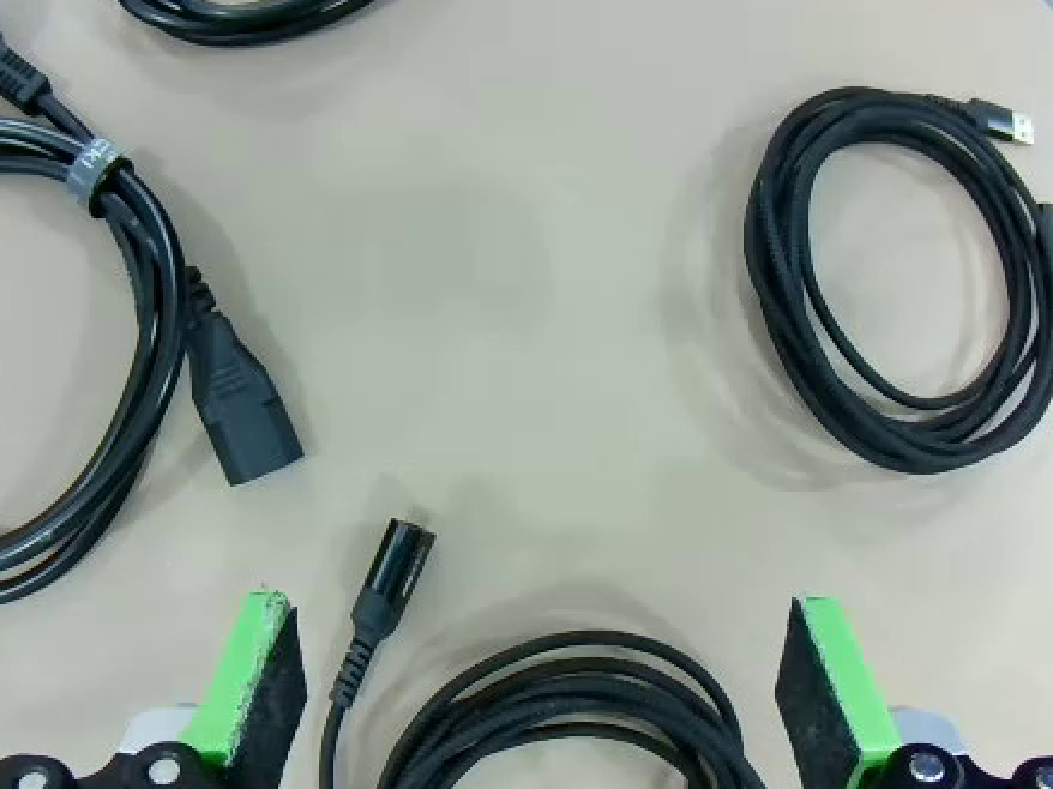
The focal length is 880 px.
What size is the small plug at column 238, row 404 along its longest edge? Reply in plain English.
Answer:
Roughly 5.6 cm.
